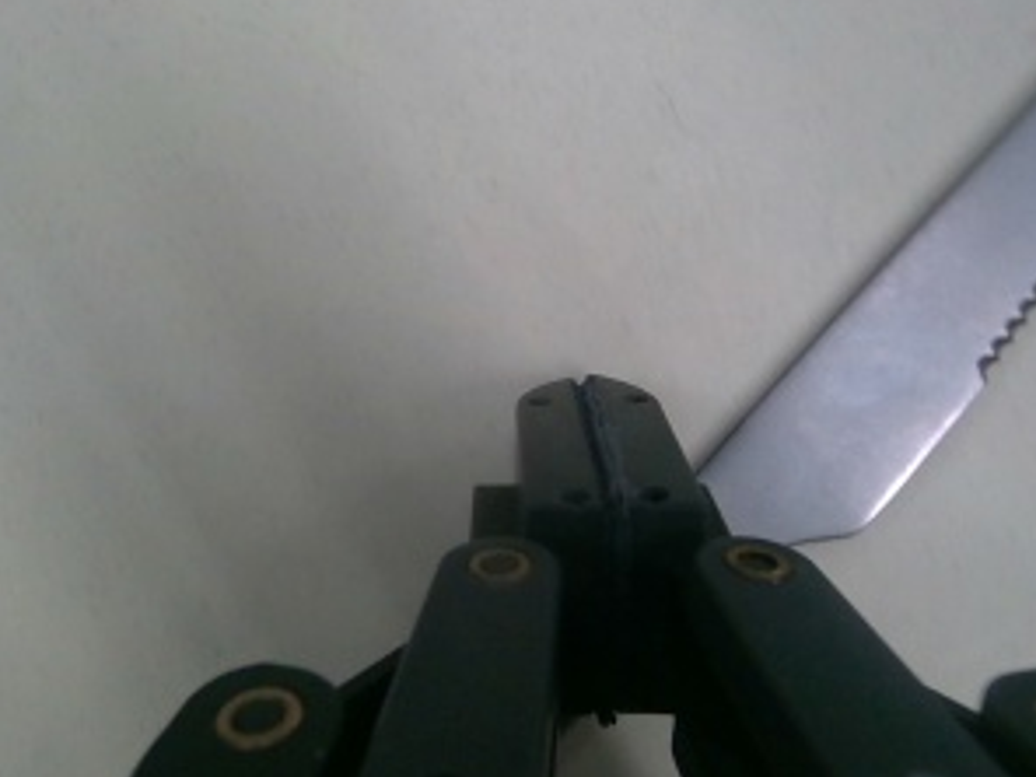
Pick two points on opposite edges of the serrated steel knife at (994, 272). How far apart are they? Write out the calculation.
Actual size ≈ 1.8 cm
Edges: (933, 219), (1030, 304)
Size in the image = √((1030 - 933)² + (304 - 219)²) = 129 px
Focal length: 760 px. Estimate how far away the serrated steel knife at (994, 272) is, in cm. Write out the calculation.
Distance from the camera = focal length × actual size / size in the image = 760 × 1.8 / 129 = 10.6 cm
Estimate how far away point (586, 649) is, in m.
0.078
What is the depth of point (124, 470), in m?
0.119
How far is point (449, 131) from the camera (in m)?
0.116
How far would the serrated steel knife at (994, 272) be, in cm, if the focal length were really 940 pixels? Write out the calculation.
Distance from the camera = focal length × actual size / size in the image = 940 × 1.8 / 129 = 13.1 cm
